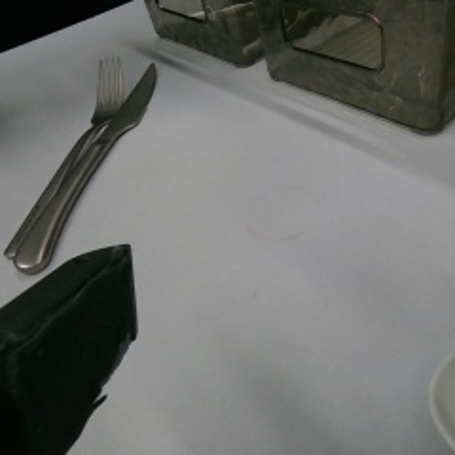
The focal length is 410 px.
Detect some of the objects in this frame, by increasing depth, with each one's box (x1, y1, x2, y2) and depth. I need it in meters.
- metal table knife: [13, 64, 157, 275], 0.224 m
- metal fork: [4, 59, 125, 260], 0.345 m

